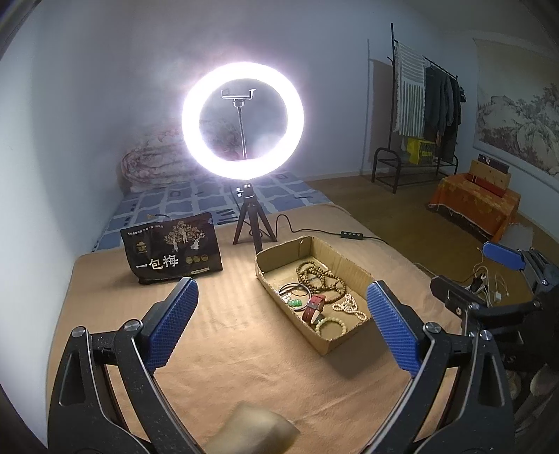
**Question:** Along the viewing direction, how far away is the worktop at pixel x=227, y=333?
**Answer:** About 371 mm from the camera.

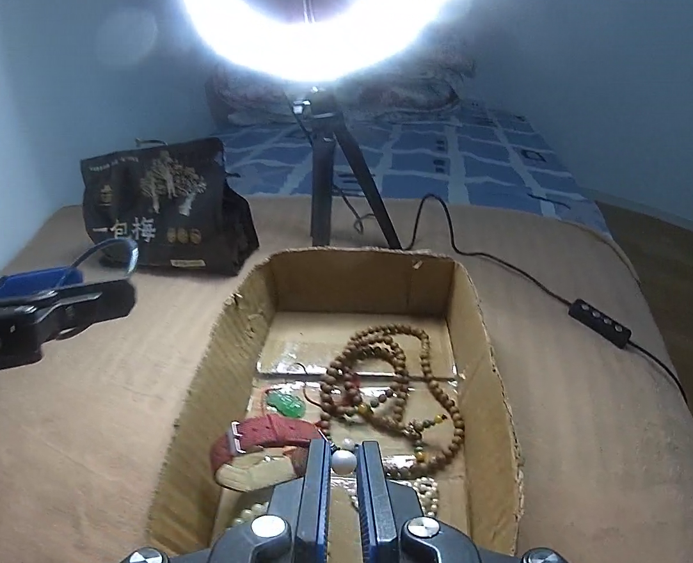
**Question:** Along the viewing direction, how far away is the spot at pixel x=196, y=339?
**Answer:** About 343 mm from the camera.

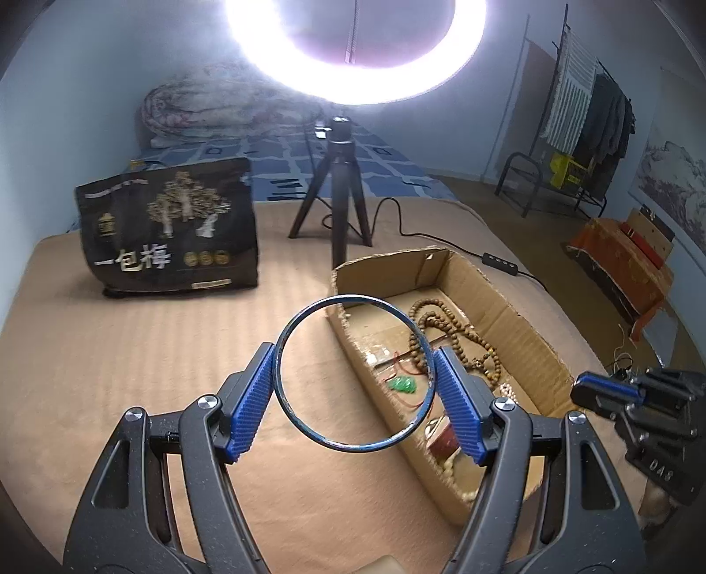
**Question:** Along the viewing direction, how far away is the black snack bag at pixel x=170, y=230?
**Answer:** About 248 mm from the camera.

